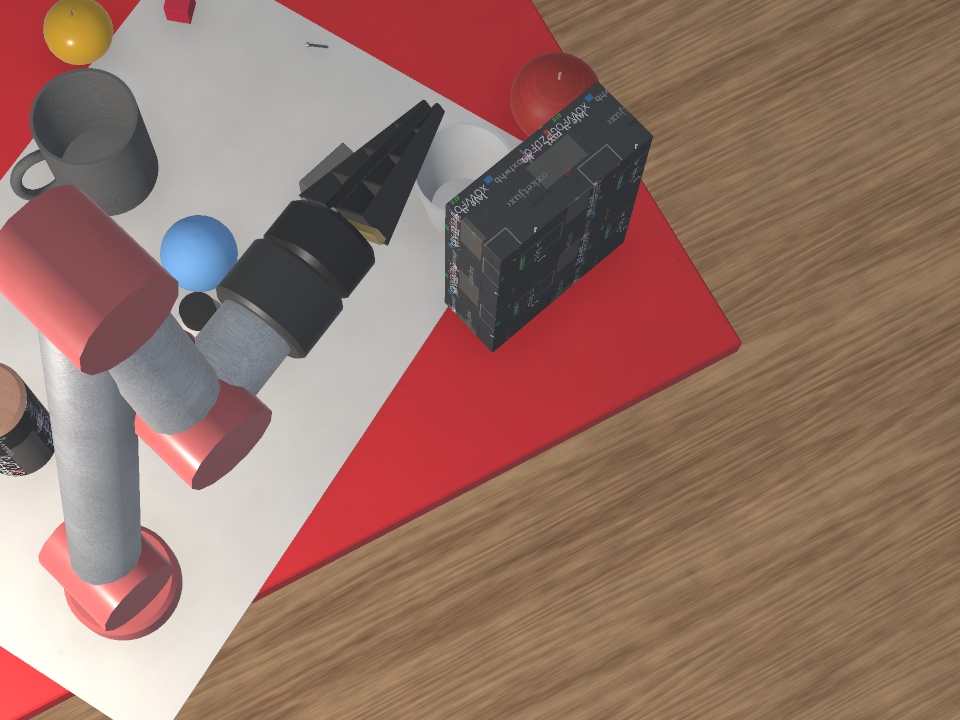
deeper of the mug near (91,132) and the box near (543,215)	mug
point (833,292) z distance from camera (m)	2.35
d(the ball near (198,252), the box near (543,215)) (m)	0.32
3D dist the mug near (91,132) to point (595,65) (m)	1.10
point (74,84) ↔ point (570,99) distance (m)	0.43
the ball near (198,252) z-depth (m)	1.42
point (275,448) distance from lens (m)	1.43
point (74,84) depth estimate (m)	1.44
